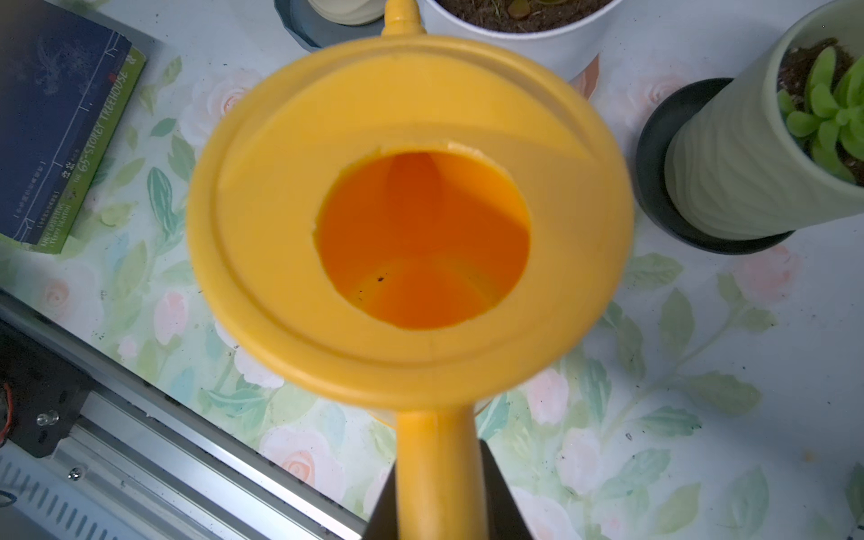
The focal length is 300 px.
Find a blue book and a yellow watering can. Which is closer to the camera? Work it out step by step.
Blue book: pixel (76, 68), depth: about 26.0 cm
Yellow watering can: pixel (370, 137), depth: about 6.3 cm
Depths: 6.3 < 26.0
Closer: yellow watering can
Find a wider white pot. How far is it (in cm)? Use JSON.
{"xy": [565, 47], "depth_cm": 15.1}
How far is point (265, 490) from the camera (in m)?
0.251
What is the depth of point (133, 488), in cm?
25.9
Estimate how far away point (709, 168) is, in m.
0.196
